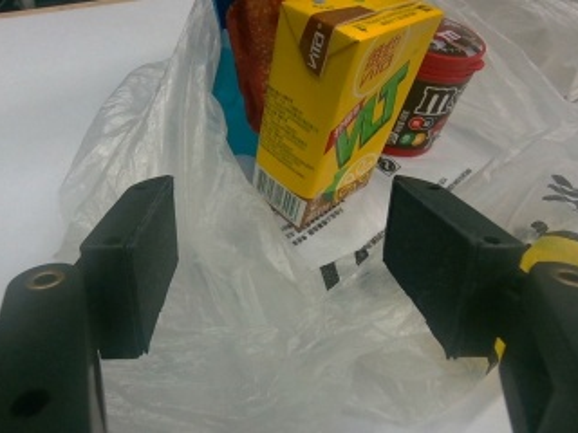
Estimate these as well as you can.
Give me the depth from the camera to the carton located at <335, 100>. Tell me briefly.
16.3cm or so.
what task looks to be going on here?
Probably grasping items from a plastic bag
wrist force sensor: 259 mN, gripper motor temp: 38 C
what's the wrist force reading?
The wrist force sensor reads 259 mN.
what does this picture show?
A gripper's two black jaws are open over a clear plastic bag with a yellow VLT drink carton, an M&M's tub and a few other items in or around it.
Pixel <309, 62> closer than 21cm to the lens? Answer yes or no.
Yes
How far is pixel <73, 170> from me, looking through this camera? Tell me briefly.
The depth is 17.8cm.
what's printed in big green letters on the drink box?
VLT
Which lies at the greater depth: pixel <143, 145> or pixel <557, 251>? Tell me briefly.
Pixel <557, 251> is further away.
